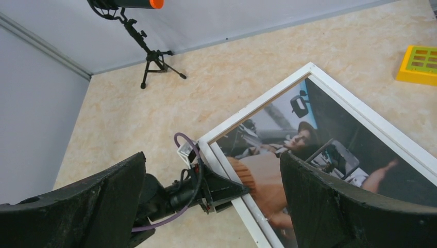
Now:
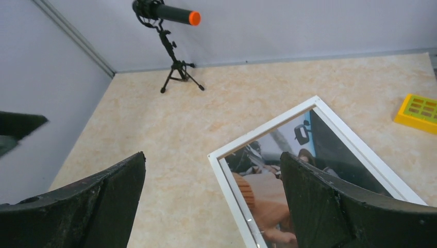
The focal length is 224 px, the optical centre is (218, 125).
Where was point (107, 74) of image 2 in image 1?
[83, 77]
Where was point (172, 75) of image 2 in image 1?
[150, 68]
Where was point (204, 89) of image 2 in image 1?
[186, 77]
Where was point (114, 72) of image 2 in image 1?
[89, 74]
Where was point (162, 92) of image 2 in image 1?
[142, 87]
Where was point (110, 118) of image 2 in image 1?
[94, 125]
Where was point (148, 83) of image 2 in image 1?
[127, 80]
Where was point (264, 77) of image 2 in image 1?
[248, 53]
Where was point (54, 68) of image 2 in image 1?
[22, 82]
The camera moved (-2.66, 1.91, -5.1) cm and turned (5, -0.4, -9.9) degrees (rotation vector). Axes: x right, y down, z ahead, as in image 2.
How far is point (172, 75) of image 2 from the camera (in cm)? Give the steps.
In image 1: (150, 68)
Lens distortion: small
Corrected for the turn = (150, 68) rotated by (-5, 0.4, 9.9) degrees = (162, 78)
Disparity in x = 162 - 172 = -10 px
Pixels from centre = 162 - 218 = -56 px
Depth = (focal length * move right - pixels from centre * move ahead) / disparity = (224 * (-2.66) - (-56) * (-5.1)) / (-10) = (-595.84 - 285.6) / (-10) = -881.44 / (-10) = 88.1 cm
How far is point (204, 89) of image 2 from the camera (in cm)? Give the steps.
In image 1: (186, 77)
Lens distortion: small
Corrected for the turn = (186, 77) rotated by (-5, 0.4, 9.9) degrees = (195, 93)
Disparity in x = 195 - 204 = -9 px, too small to triangulate
Depth by eye ≈ 77.2 cm
